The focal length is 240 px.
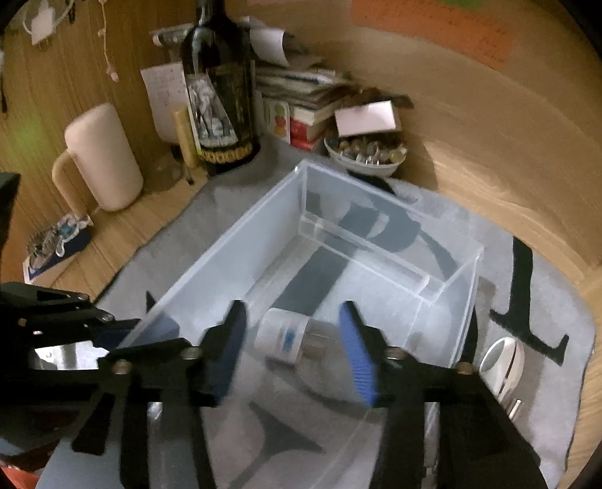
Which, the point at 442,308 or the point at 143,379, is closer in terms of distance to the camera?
the point at 143,379

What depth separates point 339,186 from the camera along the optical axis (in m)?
0.19

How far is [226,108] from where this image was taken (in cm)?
20.9

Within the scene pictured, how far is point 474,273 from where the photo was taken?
13.6 cm

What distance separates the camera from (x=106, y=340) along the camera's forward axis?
0.328 ft

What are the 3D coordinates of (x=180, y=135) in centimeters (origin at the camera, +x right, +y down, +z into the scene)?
(-17.4, -16.1, 29.4)

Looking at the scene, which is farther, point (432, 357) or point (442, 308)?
point (442, 308)

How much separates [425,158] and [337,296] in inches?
9.78

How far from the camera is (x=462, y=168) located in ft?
0.91

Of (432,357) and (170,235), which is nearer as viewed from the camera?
(432,357)

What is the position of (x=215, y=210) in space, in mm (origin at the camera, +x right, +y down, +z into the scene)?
(-97, -39, 261)

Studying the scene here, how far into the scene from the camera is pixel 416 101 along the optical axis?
25.6cm

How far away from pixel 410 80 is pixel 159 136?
40.2cm

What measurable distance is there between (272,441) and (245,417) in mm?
27

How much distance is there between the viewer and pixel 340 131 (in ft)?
0.89

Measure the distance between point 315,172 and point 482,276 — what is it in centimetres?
21.5

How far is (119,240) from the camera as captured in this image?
0.25m

